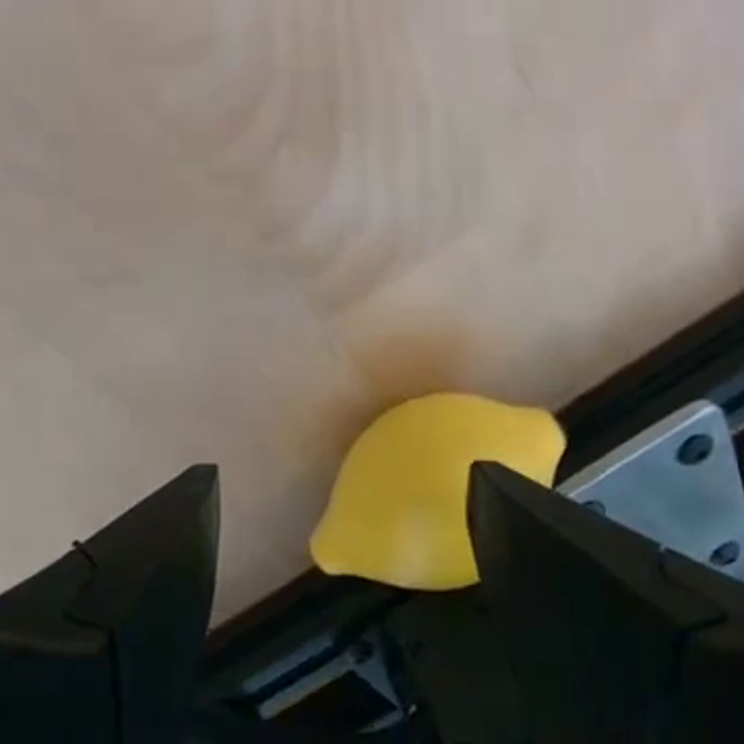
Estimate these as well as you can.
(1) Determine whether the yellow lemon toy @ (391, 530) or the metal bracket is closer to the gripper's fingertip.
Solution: the yellow lemon toy
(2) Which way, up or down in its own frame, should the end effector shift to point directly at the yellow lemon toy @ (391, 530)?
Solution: down
